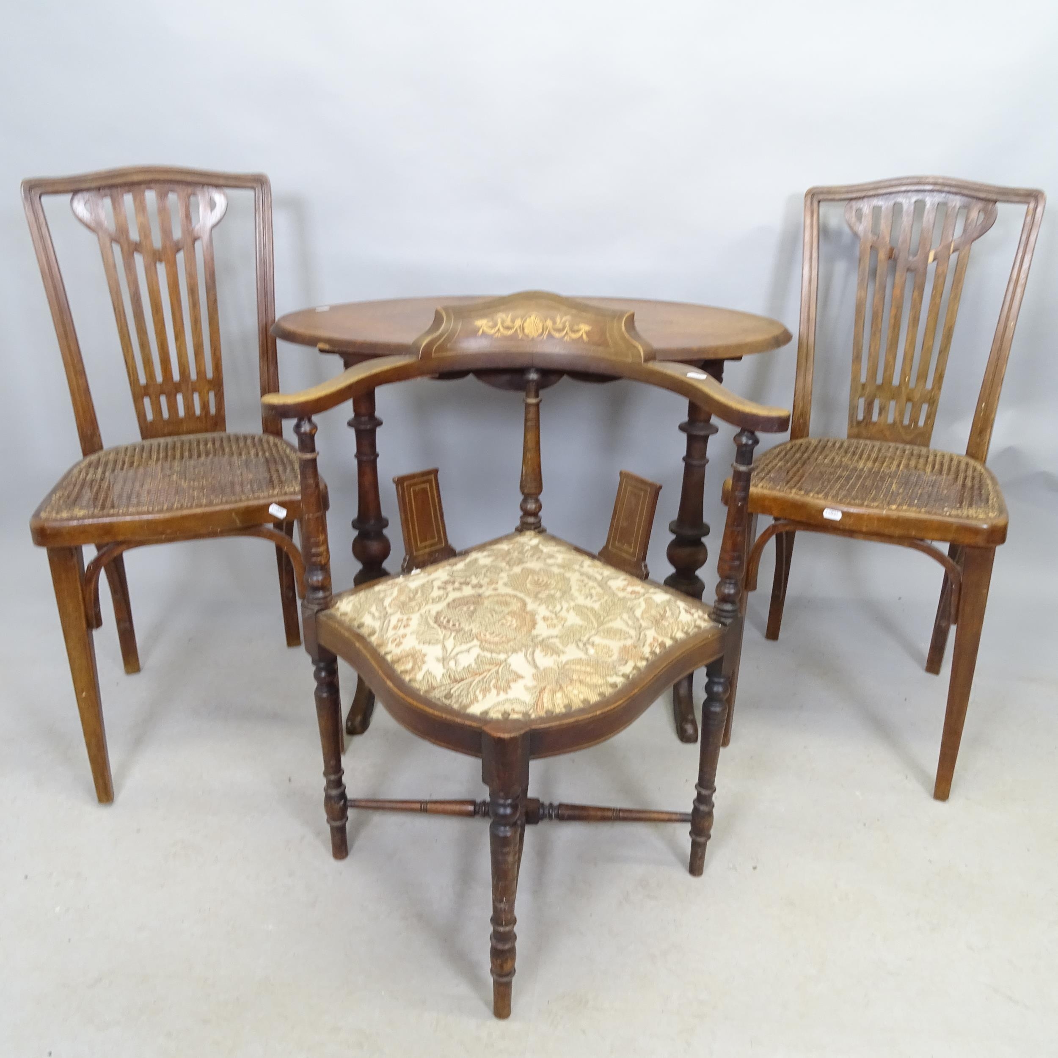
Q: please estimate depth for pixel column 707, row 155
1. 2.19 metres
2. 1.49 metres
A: 1. 2.19 metres
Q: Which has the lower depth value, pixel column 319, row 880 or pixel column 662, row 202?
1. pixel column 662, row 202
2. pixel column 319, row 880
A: 2. pixel column 319, row 880
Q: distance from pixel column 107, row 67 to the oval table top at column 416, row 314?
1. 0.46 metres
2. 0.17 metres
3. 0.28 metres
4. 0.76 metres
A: 4. 0.76 metres
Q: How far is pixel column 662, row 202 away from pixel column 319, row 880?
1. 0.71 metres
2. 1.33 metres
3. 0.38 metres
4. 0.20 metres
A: 2. 1.33 metres
